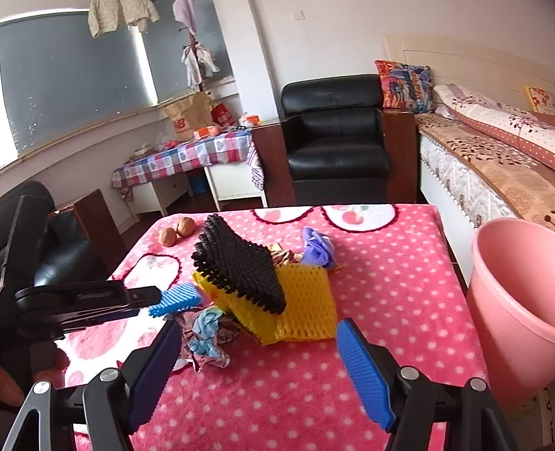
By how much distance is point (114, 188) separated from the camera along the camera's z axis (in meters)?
1.835

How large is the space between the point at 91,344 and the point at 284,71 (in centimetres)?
210.5

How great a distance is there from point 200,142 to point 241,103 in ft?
2.085

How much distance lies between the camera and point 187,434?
0.141 metres

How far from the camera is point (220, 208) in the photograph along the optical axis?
1.821 metres

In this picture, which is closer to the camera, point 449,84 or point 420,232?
point 420,232

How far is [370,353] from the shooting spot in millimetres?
82

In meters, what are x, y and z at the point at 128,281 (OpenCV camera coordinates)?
(-0.234, 0.083, 0.352)

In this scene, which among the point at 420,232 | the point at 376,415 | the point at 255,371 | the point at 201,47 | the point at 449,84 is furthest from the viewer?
the point at 201,47

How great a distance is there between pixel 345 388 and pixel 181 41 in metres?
2.620

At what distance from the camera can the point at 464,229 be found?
709mm

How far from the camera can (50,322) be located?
11.5cm

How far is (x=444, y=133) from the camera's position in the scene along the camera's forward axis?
2.996 ft

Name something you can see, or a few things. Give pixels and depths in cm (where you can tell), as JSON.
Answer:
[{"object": "pink dotted blanket", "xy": [284, 412], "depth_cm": 15.6}, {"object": "pink bin", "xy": [531, 307]}]

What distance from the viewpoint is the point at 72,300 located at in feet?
0.388

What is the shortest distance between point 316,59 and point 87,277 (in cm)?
204.2

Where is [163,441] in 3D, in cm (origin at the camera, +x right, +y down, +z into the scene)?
(-8.8, 16.7, 13.4)

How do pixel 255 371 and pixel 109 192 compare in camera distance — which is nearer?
pixel 255 371
